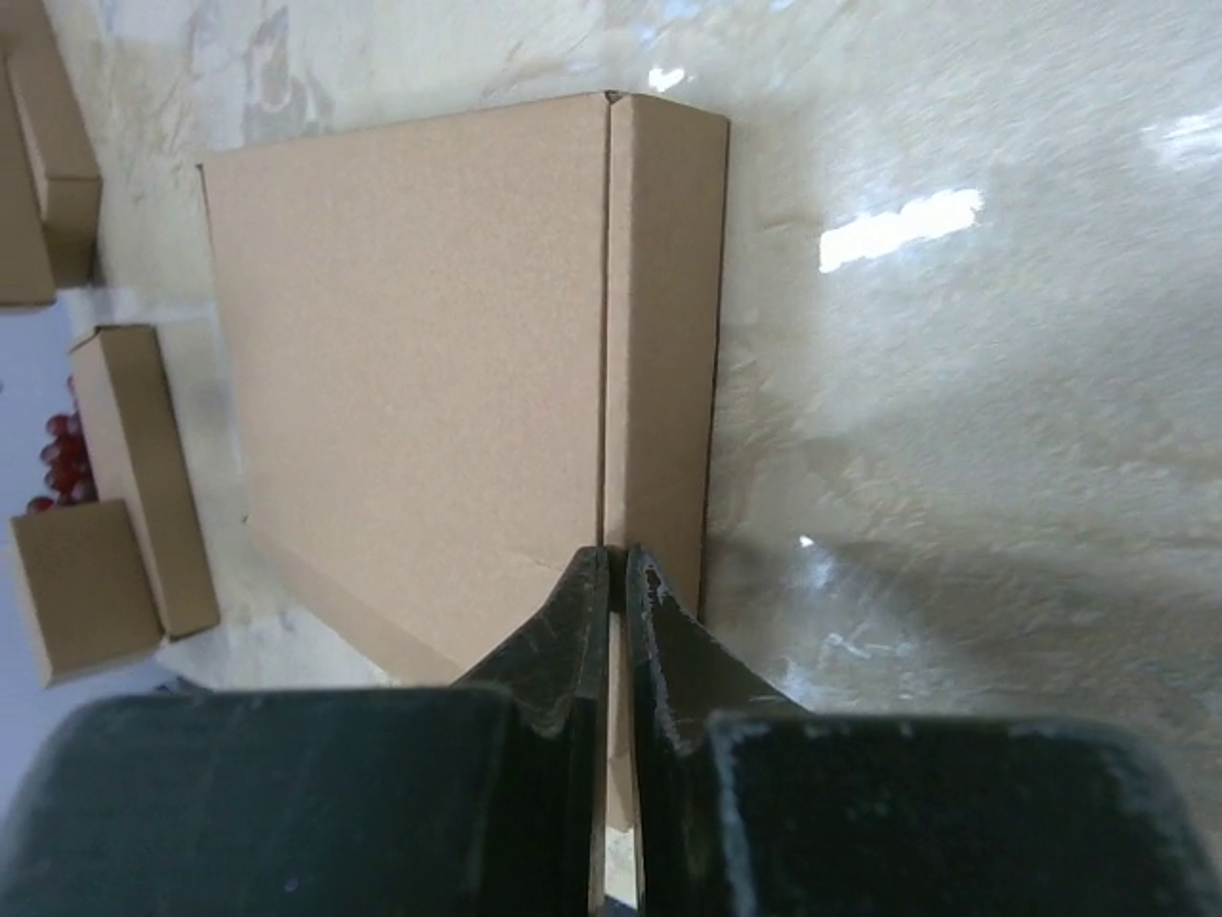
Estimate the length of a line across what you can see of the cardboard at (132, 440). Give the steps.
Physical size ≈ 19.9 cm
Edges: (107, 328), (178, 637)
Apparent size = √((178 - 107)² + (637 - 328)²) = 317 px
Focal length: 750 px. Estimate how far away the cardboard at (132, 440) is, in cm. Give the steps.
Distance = focal length × physical size / apparent size = 750 × 19.9 / 317 = 47.1 cm
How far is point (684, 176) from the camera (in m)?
0.137
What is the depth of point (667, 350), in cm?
14.5
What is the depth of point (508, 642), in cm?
9.4
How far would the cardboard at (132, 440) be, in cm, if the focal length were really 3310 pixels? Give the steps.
Distance = focal length × physical size / apparent size = 3310 × 19.9 / 317 = 207.8 cm
